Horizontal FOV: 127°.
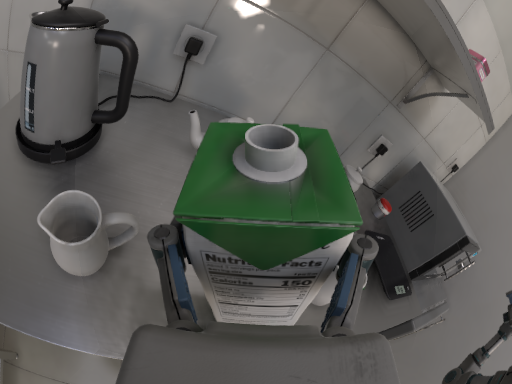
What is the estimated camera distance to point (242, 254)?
85 millimetres

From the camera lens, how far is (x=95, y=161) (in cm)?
32.5

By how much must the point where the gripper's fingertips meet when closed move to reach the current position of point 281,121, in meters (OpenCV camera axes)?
(0.073, -0.227, 0.543)

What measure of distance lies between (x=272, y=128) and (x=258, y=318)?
13.0 centimetres

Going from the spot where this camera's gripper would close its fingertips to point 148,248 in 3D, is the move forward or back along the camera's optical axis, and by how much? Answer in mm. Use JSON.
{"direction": "forward", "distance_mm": 159}

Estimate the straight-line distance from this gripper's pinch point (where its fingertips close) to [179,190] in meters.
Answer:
0.29

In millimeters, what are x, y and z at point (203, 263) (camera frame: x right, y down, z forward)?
(-23, 31, 95)

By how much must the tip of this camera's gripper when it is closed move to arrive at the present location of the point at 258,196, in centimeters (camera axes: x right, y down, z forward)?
(-0.4, -1.1, -5.5)

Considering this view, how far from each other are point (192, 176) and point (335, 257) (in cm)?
6.6

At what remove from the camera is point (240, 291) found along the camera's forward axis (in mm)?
113

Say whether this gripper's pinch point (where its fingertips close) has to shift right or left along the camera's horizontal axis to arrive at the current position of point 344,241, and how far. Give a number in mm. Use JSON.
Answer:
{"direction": "right", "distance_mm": 28}

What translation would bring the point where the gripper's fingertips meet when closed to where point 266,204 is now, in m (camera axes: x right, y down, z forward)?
(-0.001, -0.008, -0.058)

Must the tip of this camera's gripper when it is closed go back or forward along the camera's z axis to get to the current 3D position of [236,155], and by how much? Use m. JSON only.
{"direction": "back", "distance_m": 0.040}

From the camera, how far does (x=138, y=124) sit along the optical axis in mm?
433

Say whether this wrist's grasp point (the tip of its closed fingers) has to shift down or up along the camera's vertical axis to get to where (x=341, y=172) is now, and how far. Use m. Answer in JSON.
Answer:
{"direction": "up", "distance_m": 0.021}

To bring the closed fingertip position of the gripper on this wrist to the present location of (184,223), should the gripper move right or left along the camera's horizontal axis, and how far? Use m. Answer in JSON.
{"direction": "left", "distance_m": 0.028}

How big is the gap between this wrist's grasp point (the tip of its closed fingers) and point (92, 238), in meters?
0.16

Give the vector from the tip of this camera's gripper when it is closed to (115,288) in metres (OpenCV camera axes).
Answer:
(-0.181, 0.108, 0.099)

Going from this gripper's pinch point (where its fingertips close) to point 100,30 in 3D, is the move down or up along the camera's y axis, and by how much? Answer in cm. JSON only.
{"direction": "up", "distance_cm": 23.4}

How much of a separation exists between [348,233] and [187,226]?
0.06 metres
